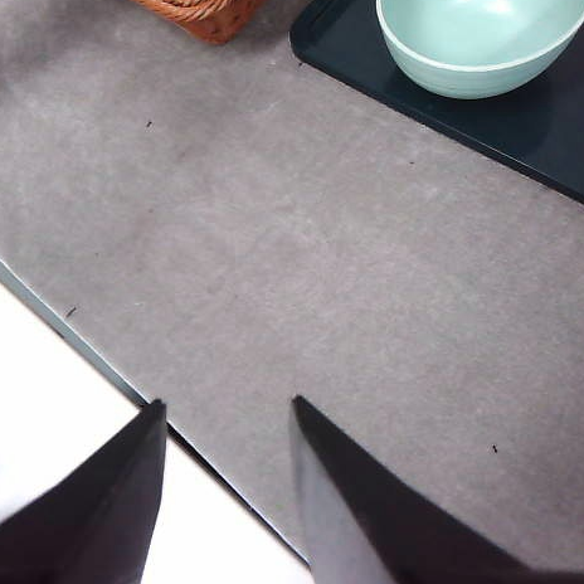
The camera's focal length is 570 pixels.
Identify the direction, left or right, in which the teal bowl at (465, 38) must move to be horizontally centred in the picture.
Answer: Left.
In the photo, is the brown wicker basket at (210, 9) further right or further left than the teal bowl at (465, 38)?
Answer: Left.
